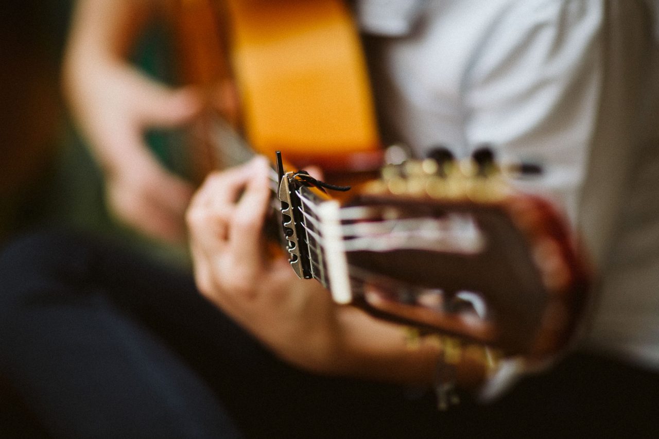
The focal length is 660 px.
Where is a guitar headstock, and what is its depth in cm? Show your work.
Pixel: (465, 255)
Endpoints: (350, 202), (581, 310)
Size in pixels = sqrt((581 - 350)^2 + (310 - 202)^2) = 255 px
True size ≈ 13.0 cm
Depth = focal length * true size / size in pixels = 660 * 13.0 / 255 = 33.6 cm
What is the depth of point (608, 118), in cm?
44.2
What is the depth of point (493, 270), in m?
0.33
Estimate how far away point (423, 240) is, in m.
0.34
